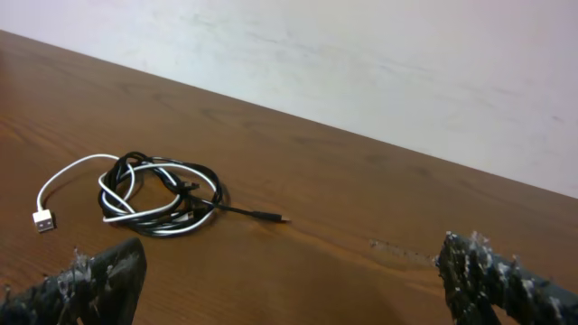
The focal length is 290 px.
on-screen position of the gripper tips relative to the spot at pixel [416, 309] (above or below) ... above
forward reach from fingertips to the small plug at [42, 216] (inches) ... 6.5
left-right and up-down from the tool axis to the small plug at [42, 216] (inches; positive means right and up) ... (-9.6, -3.9)
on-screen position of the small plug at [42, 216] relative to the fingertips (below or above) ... above
